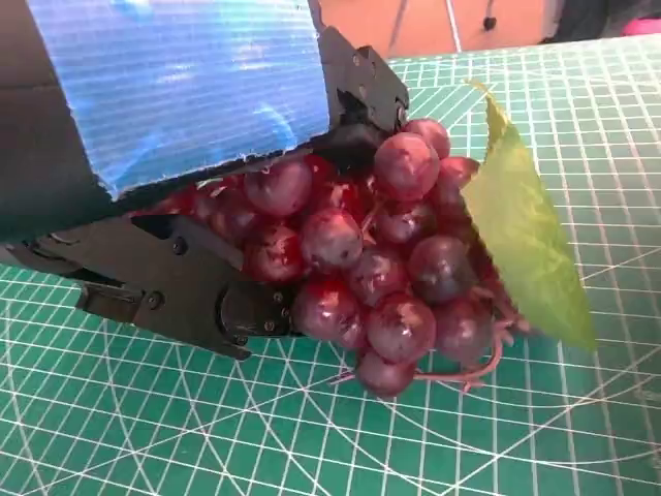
Of the spot at pixel [23, 342] and the spot at pixel [404, 463], the one nearer the lens is the spot at pixel [404, 463].
Of the spot at pixel [618, 110] and the grapes near [381, 257], the one nearer the lens is the grapes near [381, 257].
Of the spot at pixel [49, 351] and the spot at pixel [383, 468], the one nearer the lens is the spot at pixel [383, 468].
The camera is separated from the spot at pixel [305, 341] by 14.7 cm.
The distance from the camera to the spot at pixel [301, 417] is 12.9 cm.
The Euclidean distance from the grapes near [381, 257] to the spot at pixel [301, 417] measures 6.0 cm.
